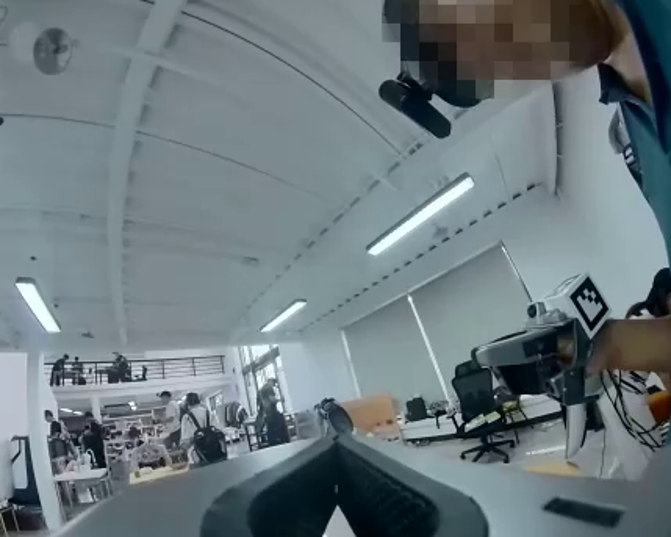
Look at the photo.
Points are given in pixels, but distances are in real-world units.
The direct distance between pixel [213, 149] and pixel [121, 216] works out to 3 ft.
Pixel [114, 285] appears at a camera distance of 6 ft.
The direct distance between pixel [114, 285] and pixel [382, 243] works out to 9 ft.
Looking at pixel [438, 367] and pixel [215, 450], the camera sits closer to pixel [215, 450].
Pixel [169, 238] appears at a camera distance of 6 ft.
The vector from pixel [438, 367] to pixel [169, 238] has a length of 13 ft.
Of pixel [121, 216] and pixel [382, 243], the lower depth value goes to pixel [121, 216].
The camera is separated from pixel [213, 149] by 5 ft.
